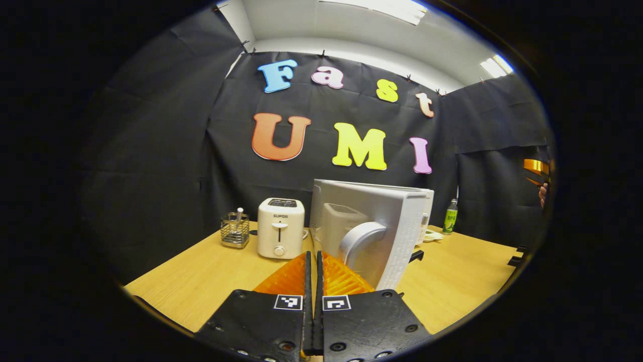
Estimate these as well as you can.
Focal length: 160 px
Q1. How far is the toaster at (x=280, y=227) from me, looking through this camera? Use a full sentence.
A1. The scene depth at the toaster at (x=280, y=227) is 35.0 cm.

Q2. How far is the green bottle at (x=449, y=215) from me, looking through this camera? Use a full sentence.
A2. The scene depth at the green bottle at (x=449, y=215) is 56.3 cm.

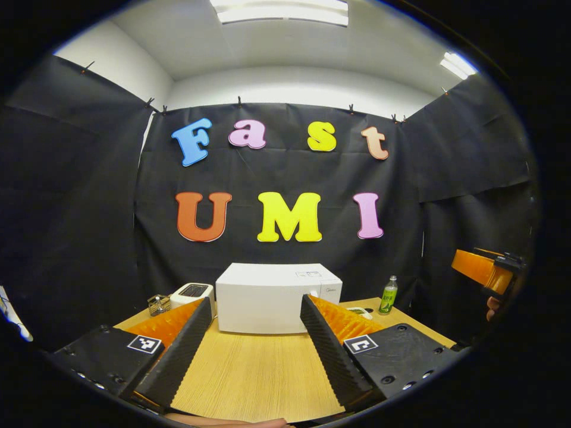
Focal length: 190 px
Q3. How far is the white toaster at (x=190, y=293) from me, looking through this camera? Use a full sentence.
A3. The scene depth at the white toaster at (x=190, y=293) is 55.2 cm.

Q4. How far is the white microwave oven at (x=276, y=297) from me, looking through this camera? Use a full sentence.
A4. The scene depth at the white microwave oven at (x=276, y=297) is 52.6 cm.

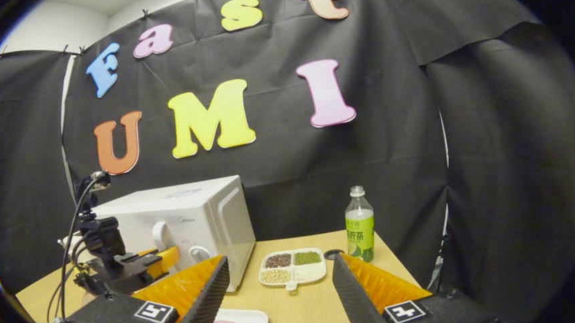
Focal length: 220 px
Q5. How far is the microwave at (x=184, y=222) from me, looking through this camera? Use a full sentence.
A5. The scene depth at the microwave at (x=184, y=222) is 35.2 cm.

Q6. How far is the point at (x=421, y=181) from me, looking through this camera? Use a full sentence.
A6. The scene depth at the point at (x=421, y=181) is 67.1 cm.

